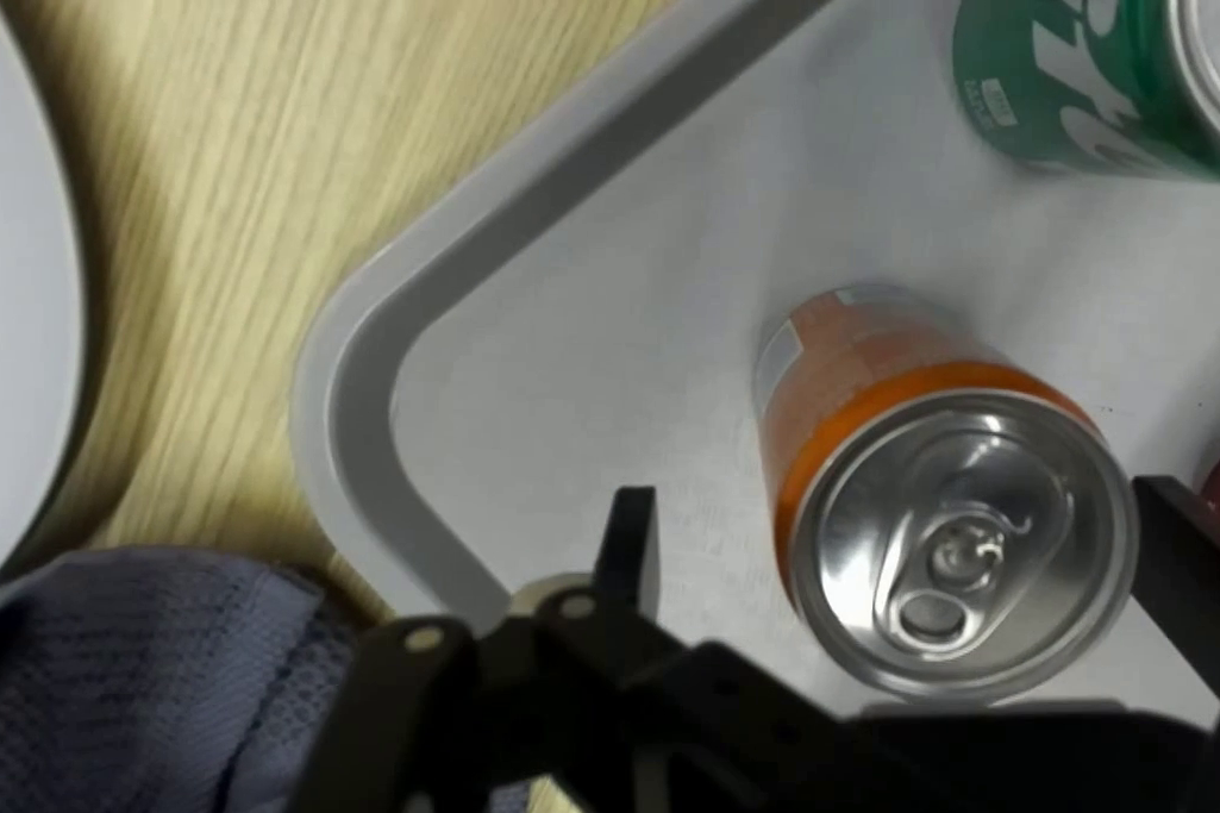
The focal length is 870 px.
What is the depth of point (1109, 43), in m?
0.126
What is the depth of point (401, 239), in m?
0.208
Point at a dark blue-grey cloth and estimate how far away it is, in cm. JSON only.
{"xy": [156, 656], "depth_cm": 23.7}
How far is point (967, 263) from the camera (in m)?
0.224
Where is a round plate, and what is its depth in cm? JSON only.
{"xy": [19, 254], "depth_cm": 21.6}
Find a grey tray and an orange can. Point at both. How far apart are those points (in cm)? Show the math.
Grey tray: at (727, 182), depth ~ 21.8 cm
Orange can: at (950, 498), depth ~ 13.6 cm
Offset across the image ~ 8.0 cm
Depth offset = 21.8 - 13.6 = 8.2 cm
Total distance = sqrt(offset across the image**2 + depth offset**2) = sqrt(8.0**2 + 8.2**2) = 11.5 cm
